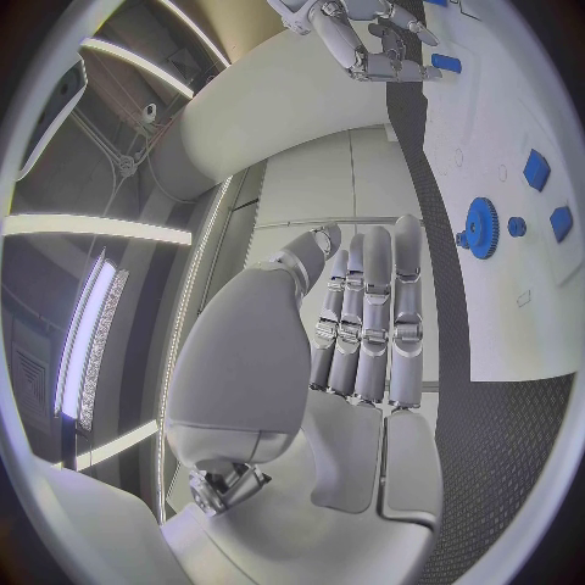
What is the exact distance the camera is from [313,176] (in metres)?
1.293

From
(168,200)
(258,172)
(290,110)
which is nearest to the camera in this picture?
(290,110)

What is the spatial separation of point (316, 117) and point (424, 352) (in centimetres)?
149.8

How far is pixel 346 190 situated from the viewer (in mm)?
1138

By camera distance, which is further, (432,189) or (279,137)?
(279,137)

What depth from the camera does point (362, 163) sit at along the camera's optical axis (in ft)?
3.774

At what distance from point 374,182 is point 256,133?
101.9cm

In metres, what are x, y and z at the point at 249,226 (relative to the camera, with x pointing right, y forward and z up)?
(-0.502, 1.696, 0.589)

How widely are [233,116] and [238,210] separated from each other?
1.006 meters

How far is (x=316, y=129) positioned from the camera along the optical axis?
3.635ft

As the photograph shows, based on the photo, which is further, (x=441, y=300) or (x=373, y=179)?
(x=373, y=179)

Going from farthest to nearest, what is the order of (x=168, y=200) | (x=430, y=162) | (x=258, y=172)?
1. (x=258, y=172)
2. (x=168, y=200)
3. (x=430, y=162)

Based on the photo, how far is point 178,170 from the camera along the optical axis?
1.262 m

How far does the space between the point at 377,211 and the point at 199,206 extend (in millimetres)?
1780

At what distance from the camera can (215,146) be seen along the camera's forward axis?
46.60 inches

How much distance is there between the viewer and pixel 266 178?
4.945 ft

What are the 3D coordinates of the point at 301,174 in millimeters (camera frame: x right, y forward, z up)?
(53, 1349, 859)

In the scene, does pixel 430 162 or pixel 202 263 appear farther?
pixel 202 263

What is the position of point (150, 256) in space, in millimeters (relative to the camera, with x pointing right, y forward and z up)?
(-1369, 1196, 284)

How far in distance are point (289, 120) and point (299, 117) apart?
79mm

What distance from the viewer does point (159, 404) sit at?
926 mm

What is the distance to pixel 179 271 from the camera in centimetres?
126.1

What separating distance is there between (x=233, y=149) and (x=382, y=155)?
130.9 centimetres
